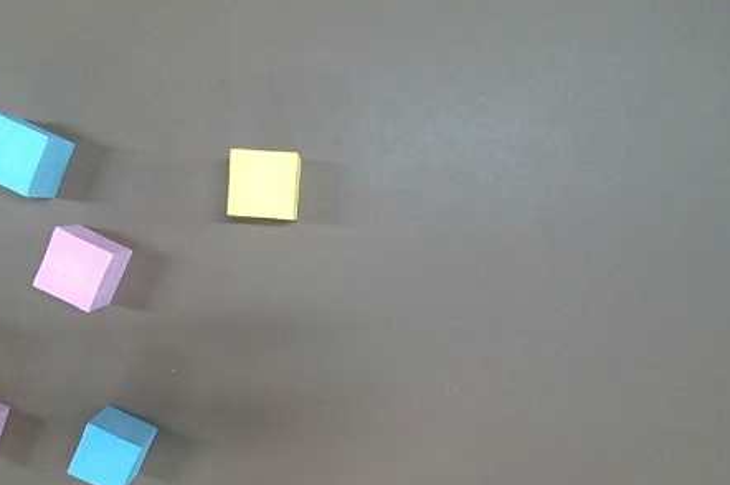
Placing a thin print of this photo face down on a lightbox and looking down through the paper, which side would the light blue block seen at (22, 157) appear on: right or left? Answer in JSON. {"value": "right"}
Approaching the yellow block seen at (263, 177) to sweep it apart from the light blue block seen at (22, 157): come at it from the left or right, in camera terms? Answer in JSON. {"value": "left"}
